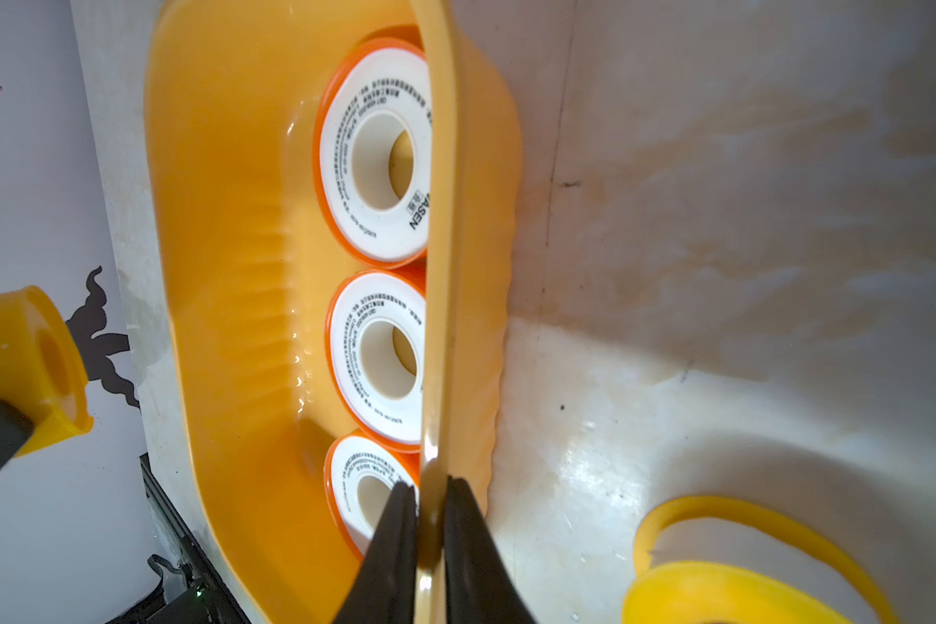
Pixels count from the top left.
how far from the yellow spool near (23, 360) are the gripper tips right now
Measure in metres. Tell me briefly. roughly 0.142 metres
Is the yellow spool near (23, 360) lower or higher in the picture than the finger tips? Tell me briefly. The yellow spool near (23, 360) is higher in the picture.
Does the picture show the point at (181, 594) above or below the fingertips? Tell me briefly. In the picture, the point at (181, 594) is below the fingertips.
